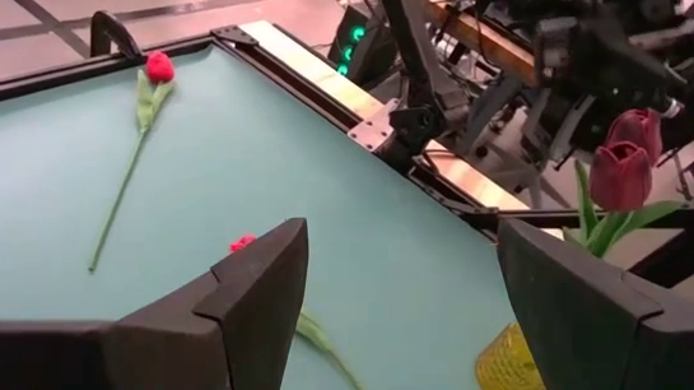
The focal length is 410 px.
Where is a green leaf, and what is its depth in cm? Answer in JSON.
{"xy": [587, 219], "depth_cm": 31.8}
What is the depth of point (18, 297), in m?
0.334
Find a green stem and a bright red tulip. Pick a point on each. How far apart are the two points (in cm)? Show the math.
Green stem: at (143, 133), depth ≈ 50.2 cm
Bright red tulip: at (636, 126), depth ≈ 27.5 cm
Gap in the image plane ≈ 45.6 cm
Depth gap = 50.2 − 27.5 = 22.7 cm
Distance = √(gap in the image plane² + depth gap²) = √(45.6² + 22.7²) = 50.9 cm
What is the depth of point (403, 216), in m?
0.581
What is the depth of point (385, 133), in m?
0.698
